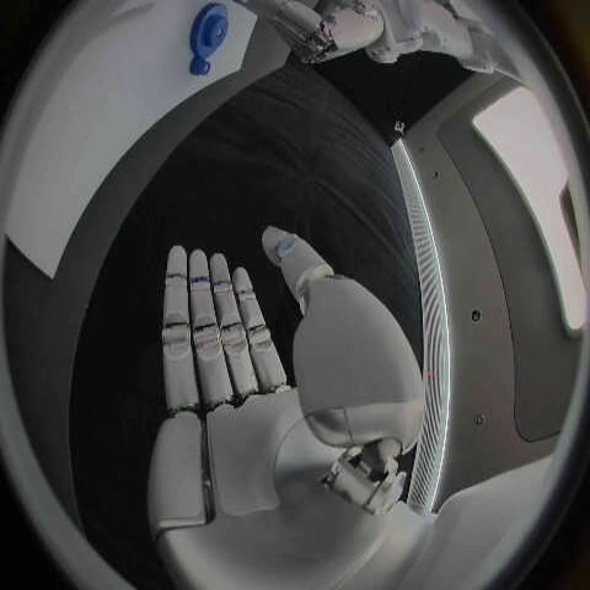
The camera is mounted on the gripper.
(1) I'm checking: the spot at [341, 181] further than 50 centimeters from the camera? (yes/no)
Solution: Yes
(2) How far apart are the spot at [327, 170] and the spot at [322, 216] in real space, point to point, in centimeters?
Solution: 38.0 centimeters
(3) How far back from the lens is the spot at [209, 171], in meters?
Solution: 0.649 meters
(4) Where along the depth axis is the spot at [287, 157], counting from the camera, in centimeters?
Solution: 90.2 centimeters
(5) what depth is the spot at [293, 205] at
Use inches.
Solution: 33.8 inches
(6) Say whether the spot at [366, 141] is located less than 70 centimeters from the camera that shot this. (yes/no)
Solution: No
